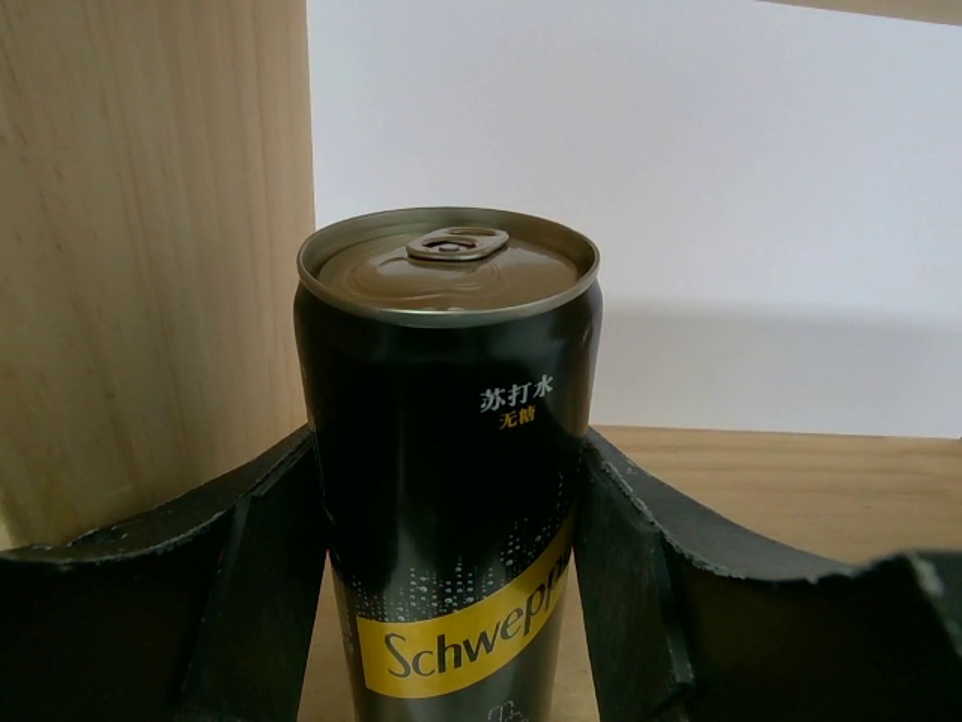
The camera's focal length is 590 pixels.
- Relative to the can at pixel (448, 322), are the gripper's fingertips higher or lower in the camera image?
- lower
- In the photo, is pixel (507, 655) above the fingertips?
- no
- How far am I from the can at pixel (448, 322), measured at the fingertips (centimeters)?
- 7.4 cm
